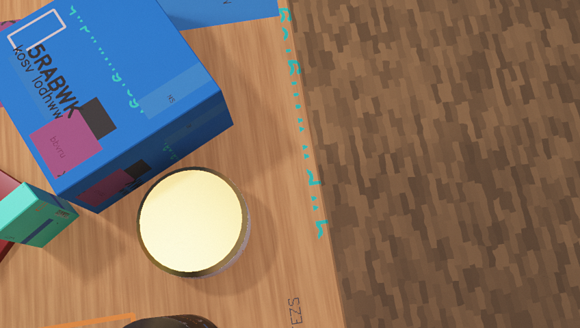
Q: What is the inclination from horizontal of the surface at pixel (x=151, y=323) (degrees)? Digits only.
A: 60
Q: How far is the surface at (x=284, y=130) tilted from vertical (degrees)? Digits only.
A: 90
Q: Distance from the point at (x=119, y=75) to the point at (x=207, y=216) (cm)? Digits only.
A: 12.2
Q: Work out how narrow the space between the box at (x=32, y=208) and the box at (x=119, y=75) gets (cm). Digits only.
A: 1.3
